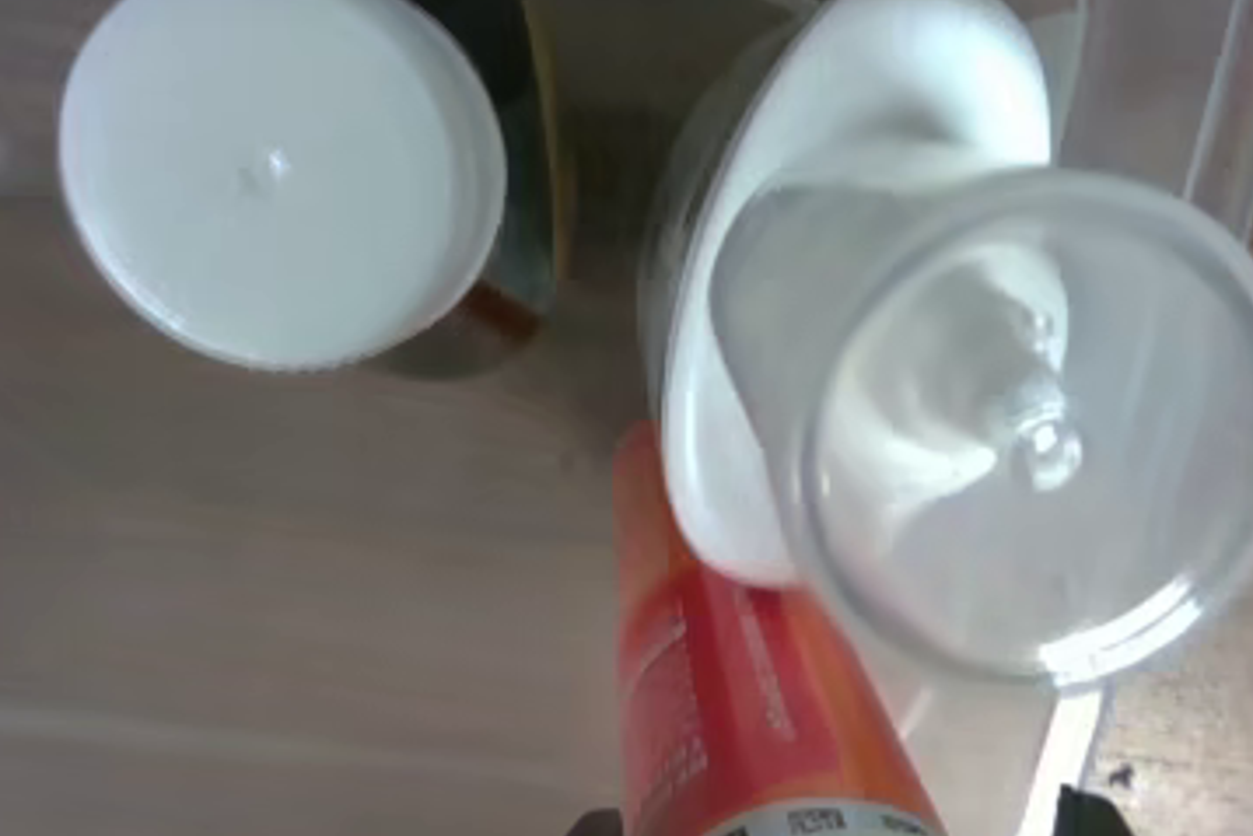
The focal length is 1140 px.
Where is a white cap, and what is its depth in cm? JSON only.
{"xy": [278, 127], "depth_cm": 8.3}
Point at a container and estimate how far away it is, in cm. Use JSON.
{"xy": [138, 624], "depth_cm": 20.9}
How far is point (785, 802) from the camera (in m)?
0.083
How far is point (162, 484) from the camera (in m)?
0.202
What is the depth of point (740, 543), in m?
0.115
